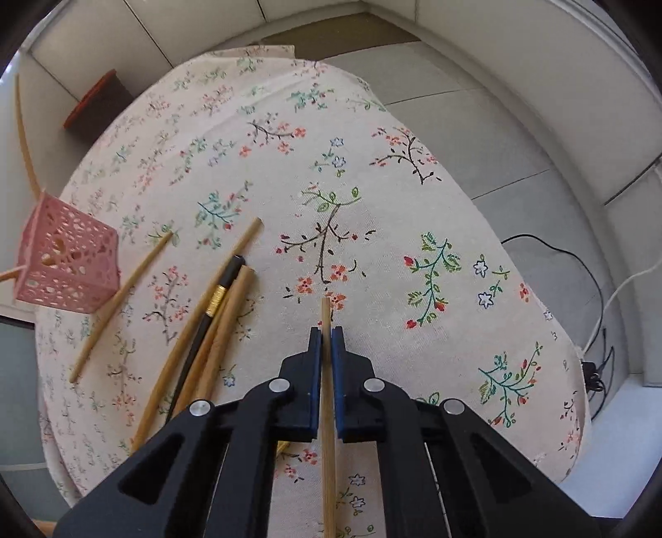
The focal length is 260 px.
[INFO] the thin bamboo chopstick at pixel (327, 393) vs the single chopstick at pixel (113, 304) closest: thin bamboo chopstick
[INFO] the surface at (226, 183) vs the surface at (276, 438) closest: surface at (276, 438)
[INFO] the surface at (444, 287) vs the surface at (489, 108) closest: surface at (444, 287)
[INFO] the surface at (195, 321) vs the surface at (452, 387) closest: surface at (452, 387)
